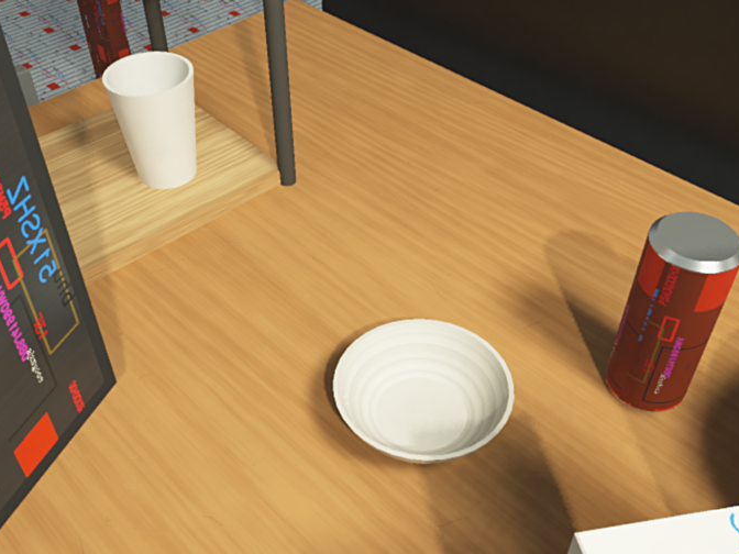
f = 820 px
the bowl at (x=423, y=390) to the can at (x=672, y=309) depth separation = 74mm
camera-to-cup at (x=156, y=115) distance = 643mm
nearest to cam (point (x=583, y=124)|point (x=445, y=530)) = point (x=445, y=530)
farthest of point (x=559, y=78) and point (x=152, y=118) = point (x=559, y=78)
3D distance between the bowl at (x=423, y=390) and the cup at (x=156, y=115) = 304mm
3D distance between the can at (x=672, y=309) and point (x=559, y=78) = 431mm
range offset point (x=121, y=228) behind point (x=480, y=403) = 124mm
